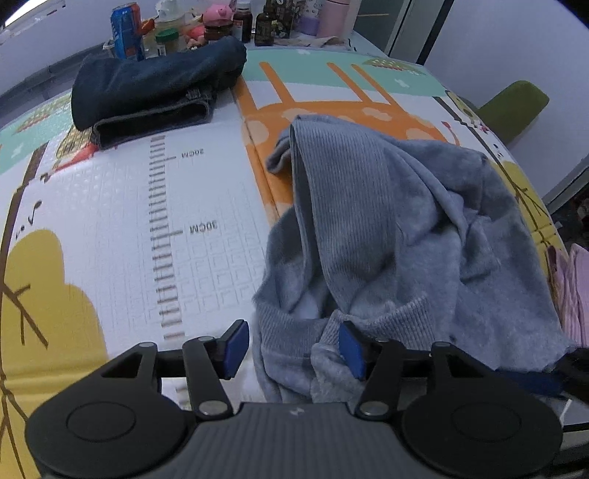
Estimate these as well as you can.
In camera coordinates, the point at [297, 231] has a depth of 24.8cm.
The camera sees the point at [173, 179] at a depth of 28.1cm.
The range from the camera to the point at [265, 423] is 5.5cm.
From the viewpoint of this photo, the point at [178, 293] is 22.8cm away.
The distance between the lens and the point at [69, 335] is 18.8cm.
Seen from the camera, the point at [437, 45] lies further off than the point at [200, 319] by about 96.4cm.
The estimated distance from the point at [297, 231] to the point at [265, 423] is 20.3cm.
